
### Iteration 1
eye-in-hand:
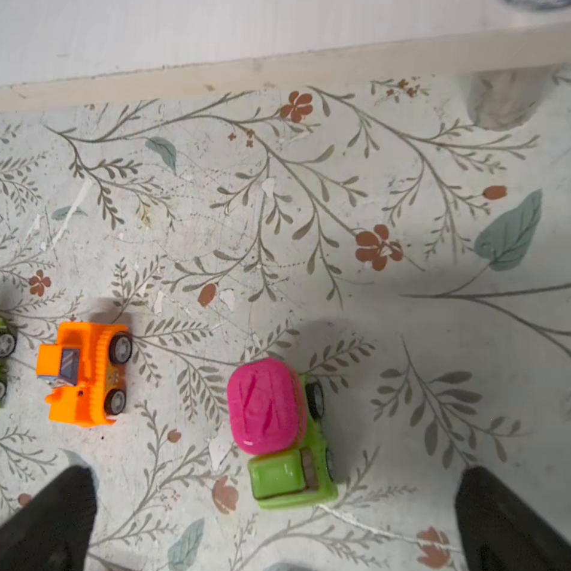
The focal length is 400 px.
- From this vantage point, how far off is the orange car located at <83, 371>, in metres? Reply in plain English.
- Measured from the camera, the orange car located at <83, 371> is 0.177 m away.

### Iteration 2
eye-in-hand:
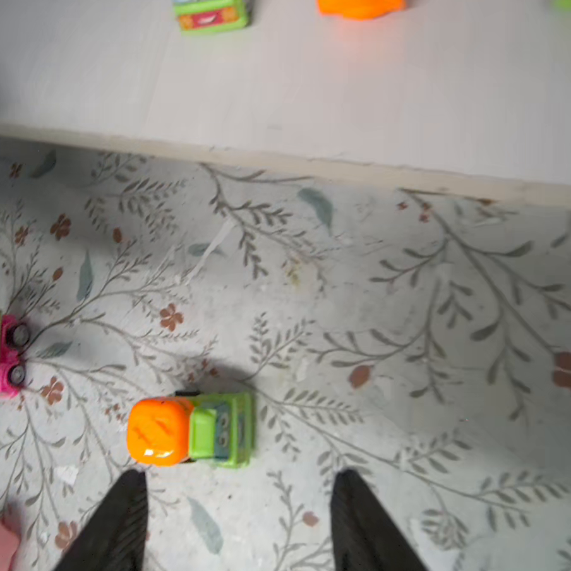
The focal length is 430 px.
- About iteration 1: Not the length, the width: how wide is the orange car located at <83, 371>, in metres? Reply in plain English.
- Side to side, the width of the orange car located at <83, 371> is about 0.037 m.
